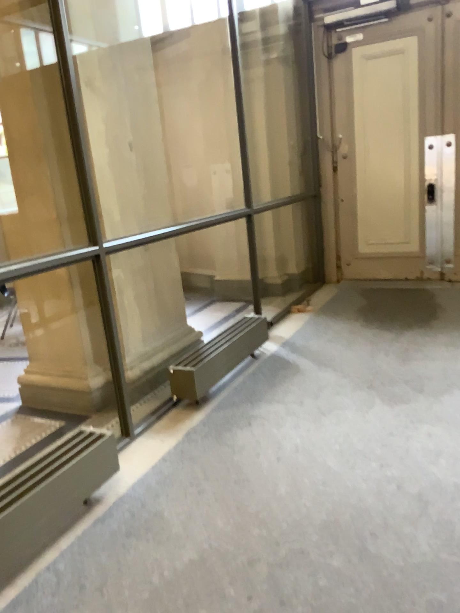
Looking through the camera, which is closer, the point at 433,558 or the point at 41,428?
the point at 433,558

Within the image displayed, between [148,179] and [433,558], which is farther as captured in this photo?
[148,179]

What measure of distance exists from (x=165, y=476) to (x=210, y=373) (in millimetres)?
933

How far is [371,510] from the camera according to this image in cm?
216

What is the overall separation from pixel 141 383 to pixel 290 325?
5.79 ft

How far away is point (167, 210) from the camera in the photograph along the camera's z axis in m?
3.99

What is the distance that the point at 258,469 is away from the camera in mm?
2539

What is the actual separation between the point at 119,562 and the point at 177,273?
2529mm

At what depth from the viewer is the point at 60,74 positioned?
308 cm

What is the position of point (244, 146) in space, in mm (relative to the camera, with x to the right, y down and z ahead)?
(114, -1347, 4289)

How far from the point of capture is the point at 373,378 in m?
3.49

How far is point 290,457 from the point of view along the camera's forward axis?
2615 mm

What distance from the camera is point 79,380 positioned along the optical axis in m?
3.53

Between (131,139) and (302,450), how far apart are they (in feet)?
7.82

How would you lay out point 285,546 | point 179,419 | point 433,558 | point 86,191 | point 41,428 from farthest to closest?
point 41,428 > point 179,419 > point 86,191 > point 285,546 > point 433,558

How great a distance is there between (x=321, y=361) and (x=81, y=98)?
247 cm

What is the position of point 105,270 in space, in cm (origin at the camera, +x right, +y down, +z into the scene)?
(-68, -18, 274)

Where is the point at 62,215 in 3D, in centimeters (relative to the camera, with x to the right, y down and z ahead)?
(-109, -57, 326)

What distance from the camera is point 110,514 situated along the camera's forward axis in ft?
7.58

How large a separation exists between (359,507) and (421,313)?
305cm

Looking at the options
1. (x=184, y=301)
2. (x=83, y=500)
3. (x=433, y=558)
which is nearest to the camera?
(x=433, y=558)

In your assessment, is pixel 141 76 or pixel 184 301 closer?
pixel 141 76

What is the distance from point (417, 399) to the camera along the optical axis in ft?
10.2
